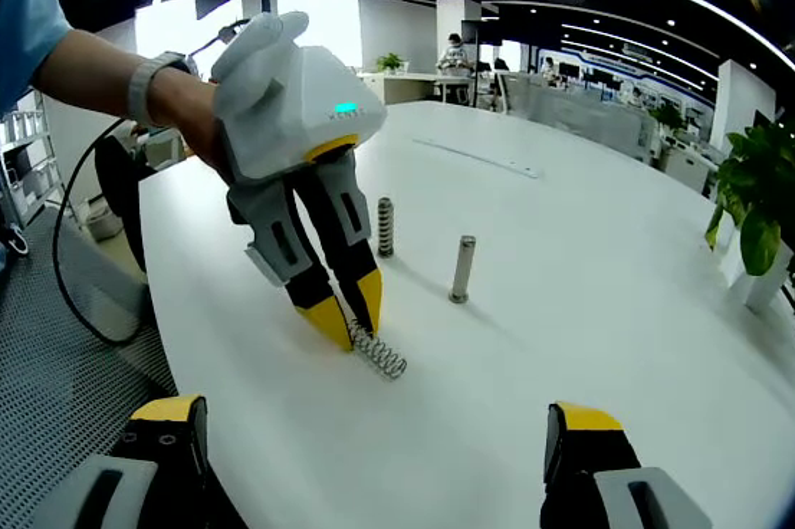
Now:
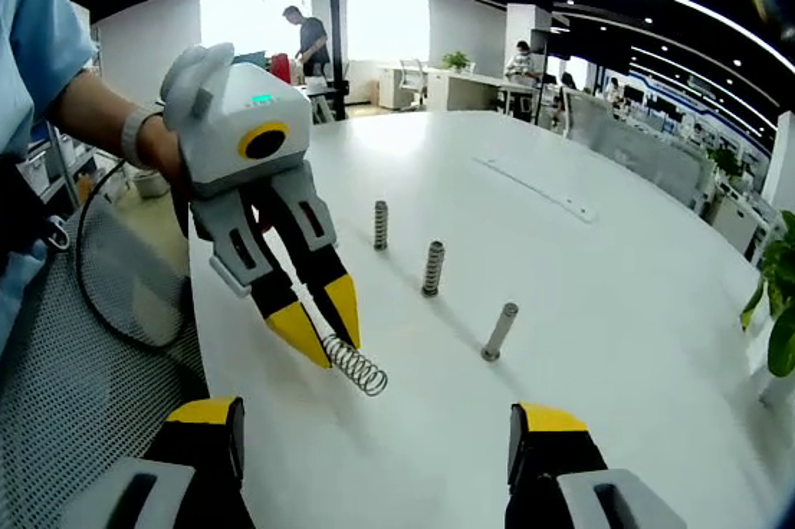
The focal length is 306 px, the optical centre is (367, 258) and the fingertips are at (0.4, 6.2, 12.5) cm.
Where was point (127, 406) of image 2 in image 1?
[91, 405]
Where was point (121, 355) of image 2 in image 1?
[83, 357]
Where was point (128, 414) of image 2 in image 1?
[93, 414]
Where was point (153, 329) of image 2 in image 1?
[111, 331]
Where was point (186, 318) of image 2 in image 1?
[145, 322]
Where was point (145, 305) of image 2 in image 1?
[103, 310]
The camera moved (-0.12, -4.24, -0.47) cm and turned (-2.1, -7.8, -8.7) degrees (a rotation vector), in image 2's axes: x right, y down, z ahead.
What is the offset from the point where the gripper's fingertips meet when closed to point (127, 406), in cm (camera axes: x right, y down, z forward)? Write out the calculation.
Match in image 1: (91, 405)
Lens distortion: too large to triangulate
Depth by eye ~ 15.3 cm
Right of the camera ~ -17.7 cm
Down from the camera ~ 10.9 cm
From the fingertips = (right, down, depth) - fingertips = (-17.7, 10.9, 15.3) - (0.4, 6.2, 12.5) = (-18.1, 4.7, 2.8) cm
Between the fingers? no
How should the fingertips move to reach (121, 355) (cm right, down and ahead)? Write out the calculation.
Match in image 1: (83, 357)
Lens distortion: too large to triangulate
Depth by eye ~ 18.0 cm
Right of the camera ~ -20.0 cm
Down from the camera ~ 7.9 cm
From the fingertips = (right, down, depth) - fingertips = (-20.0, 7.9, 18.0) - (0.4, 6.2, 12.5) = (-20.4, 1.7, 5.5) cm
Between the fingers? no
